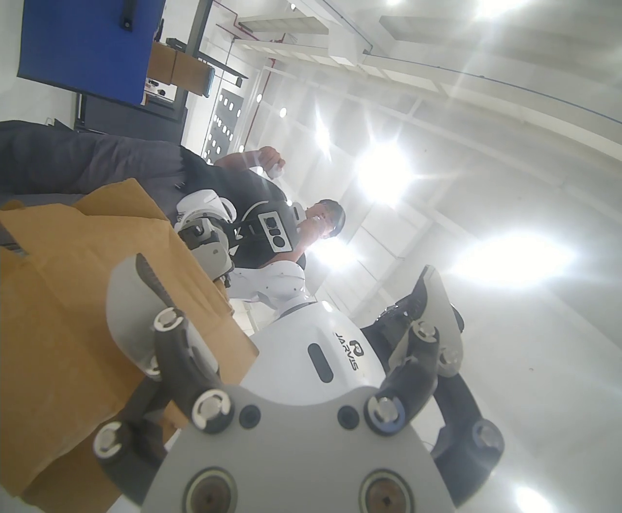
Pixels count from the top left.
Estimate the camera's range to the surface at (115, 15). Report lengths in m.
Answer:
~0.38m.
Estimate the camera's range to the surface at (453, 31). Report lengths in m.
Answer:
~3.89m.
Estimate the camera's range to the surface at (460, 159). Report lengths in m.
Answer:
~4.54m.
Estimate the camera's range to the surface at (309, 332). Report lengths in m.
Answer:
~0.46m.
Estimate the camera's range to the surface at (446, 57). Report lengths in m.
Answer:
~4.31m.
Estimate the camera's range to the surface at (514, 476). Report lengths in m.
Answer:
~3.39m.
